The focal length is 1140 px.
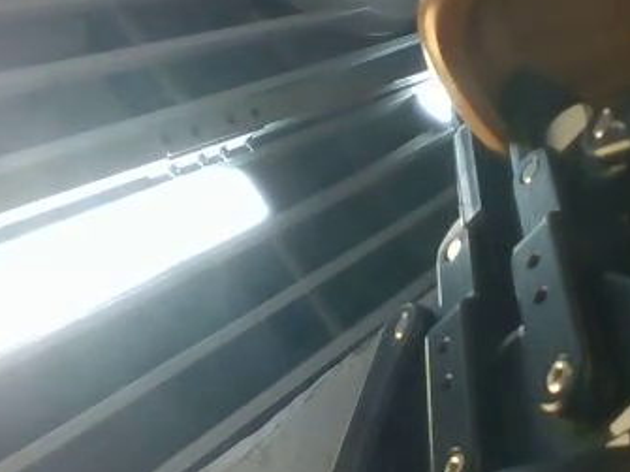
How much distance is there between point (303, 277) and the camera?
2.86 meters

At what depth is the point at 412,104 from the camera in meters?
3.52

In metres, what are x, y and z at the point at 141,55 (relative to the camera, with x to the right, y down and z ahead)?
(-0.398, -0.416, 2.707)

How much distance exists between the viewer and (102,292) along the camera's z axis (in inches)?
89.72

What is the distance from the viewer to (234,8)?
10.231 ft

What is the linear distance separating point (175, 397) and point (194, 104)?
27.48 inches

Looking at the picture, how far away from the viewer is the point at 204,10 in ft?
9.94

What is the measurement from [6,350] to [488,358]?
2017 millimetres

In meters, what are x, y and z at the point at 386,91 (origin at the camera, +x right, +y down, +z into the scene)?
(0.209, -0.423, 3.355)

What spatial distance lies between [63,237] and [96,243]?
0.07m

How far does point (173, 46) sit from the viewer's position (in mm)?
2793

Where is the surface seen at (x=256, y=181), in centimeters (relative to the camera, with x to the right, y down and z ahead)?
(-14.5, -13.6, 288.1)

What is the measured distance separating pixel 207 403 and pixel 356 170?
942 mm

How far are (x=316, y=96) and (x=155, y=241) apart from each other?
823 millimetres

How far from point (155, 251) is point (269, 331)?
1.395ft

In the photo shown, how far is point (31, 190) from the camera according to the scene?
2275mm

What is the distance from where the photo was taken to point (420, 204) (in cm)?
330.5

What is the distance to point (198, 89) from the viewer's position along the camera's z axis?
286.5cm
